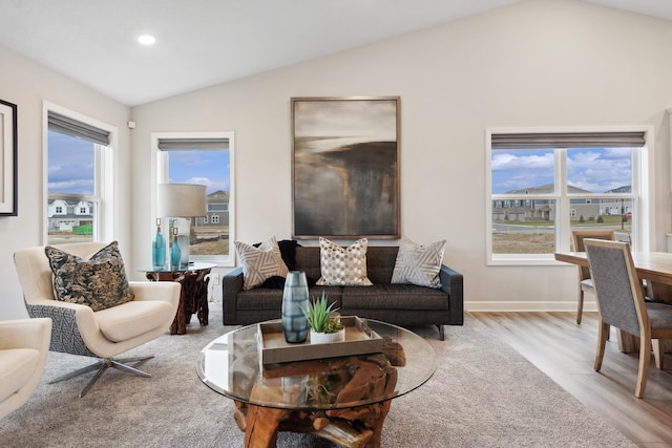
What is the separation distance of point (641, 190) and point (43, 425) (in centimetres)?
559

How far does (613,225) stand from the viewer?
4.16 m

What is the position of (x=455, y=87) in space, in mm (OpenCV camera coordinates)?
(1332, -1525, 4051)

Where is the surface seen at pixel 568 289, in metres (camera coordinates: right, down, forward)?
(2.61, 0.73, 4.06)

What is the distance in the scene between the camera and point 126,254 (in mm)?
4082

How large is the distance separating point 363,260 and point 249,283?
43.2 inches

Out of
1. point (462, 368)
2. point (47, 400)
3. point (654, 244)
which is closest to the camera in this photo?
point (47, 400)

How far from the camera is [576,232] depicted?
3.65m

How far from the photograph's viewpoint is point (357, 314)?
10.1ft

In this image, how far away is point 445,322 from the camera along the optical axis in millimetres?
3066

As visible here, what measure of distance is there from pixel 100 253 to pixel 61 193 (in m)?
1.20

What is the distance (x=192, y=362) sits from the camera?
262 cm

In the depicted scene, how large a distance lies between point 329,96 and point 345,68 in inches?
14.2

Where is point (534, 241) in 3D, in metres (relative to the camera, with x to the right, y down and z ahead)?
(2.30, 0.21, 4.19)

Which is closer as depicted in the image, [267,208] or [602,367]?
[602,367]

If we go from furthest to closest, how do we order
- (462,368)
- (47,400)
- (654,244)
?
(654,244) → (462,368) → (47,400)

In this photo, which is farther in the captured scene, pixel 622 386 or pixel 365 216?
pixel 365 216

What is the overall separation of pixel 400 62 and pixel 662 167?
310 cm

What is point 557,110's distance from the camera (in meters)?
4.03

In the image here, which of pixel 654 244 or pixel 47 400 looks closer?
pixel 47 400

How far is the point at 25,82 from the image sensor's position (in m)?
2.87

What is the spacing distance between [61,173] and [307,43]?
8.75ft

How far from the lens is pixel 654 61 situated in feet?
13.0
